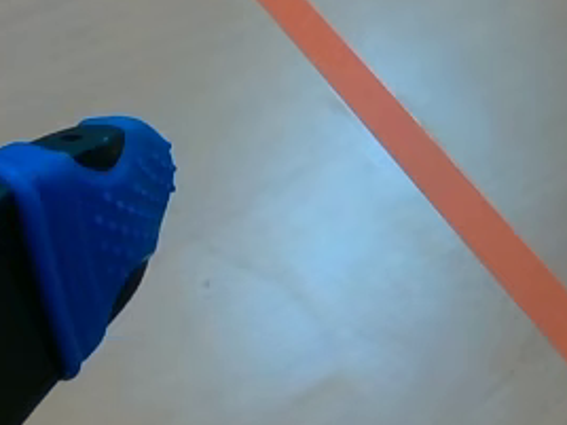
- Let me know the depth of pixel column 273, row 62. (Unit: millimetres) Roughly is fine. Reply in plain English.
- Along the camera's viewing axis, pixel column 273, row 62 is 366 mm out.
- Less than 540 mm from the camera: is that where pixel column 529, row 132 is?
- yes
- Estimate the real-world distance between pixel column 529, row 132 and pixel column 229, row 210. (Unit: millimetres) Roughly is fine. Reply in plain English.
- Taking depth into account, pixel column 529, row 132 and pixel column 229, row 210 are 129 mm apart.
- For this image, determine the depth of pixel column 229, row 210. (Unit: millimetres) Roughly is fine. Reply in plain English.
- From where the picture was taken, pixel column 229, row 210 is about 332 mm away.
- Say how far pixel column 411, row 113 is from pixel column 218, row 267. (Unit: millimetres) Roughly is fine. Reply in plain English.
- Measured in 3D, the distance from pixel column 411, row 113 to pixel column 218, row 267 is 103 mm.
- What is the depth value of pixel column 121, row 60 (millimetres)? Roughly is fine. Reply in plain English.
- The camera is separated from pixel column 121, row 60 by 370 mm.
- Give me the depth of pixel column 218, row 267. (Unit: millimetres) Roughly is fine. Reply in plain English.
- In camera coordinates, pixel column 218, row 267 has a depth of 321 mm.
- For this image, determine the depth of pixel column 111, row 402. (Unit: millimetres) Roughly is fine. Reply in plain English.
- Pixel column 111, row 402 lies at roughly 299 mm from the camera.
